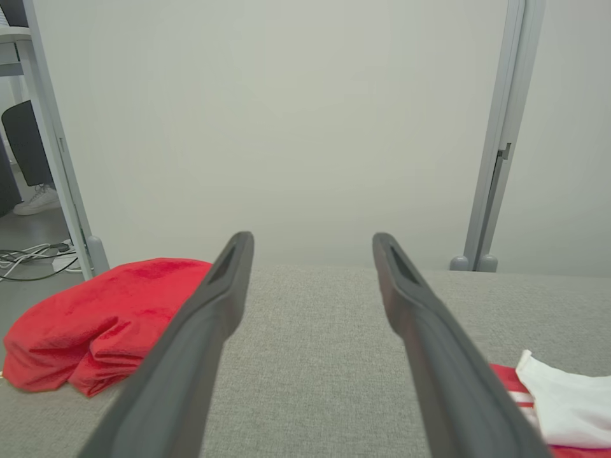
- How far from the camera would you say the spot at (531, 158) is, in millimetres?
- ~611 mm
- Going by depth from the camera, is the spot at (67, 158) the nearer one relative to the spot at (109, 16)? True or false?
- false
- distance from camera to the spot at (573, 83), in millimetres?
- ~544 mm
